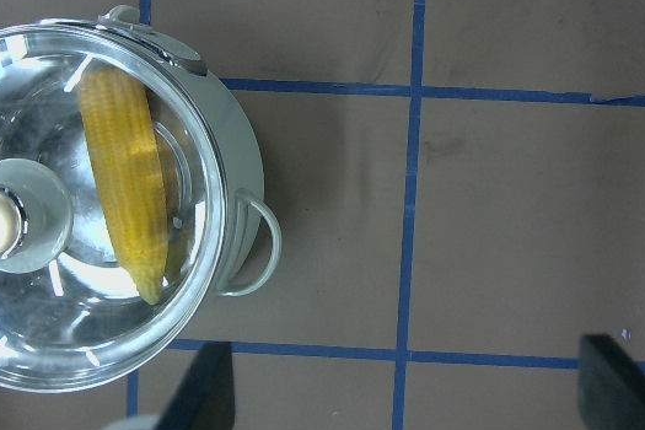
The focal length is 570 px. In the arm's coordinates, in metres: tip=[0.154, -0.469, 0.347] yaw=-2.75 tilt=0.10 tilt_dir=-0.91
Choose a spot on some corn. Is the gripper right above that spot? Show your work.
Corn: pixel (128, 177)
Where the gripper would land: (385, 206)
Gap right in the image ≈ -0.189 m
Gap up in the image ≈ 0.035 m
Image right, in the arm's axes = (cos(yaw), sin(yaw)) = (cos(-2.75), sin(-2.75)) = (-0.924, -0.382)
Image up, in the arm's axes = (-sin(yaw), cos(yaw)) = (0.382, -0.924)
Move = gap right × image right + gap up × image up = -0.189 × (-0.924, -0.382) + 0.035 × (0.382, -0.924) = (0.188, 0.040) m
Goal = tip + move = (0.154, -0.469) + (0.188, 0.040) = (0.342, -0.429) m
Length of the move = √(0.188² + 0.040²) = 0.192 m
Lined up (within 0.02 m)? 0.192 ≥ 0.02, so no
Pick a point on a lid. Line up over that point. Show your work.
Lid: pixel (37, 324)
Where the gripper would land: (385, 206)
Gap right in the image ≈ -0.259 m
Gap up in the image ≈ -0.074 m
Image right, in the arm's axes = (cos(yaw), sin(yaw)) = (cos(-2.75), sin(-2.75)) = (-0.924, -0.382)
Image up, in the arm's axes = (-sin(yaw), cos(yaw)) = (0.382, -0.924)
Move = gap right × image right + gap up × image up = -0.259 × (-0.924, -0.382) + (-0.074) × (0.382, -0.924) = (0.211, 0.167) m
Goal = tip + move = (0.154, -0.469) + (0.211, 0.167) = (0.365, -0.302) m
Length of the move = √(0.211² + 0.167²) = 0.269 m
Lined up before moving (within 0.02 m)? 0.269 ≥ 0.02, so no
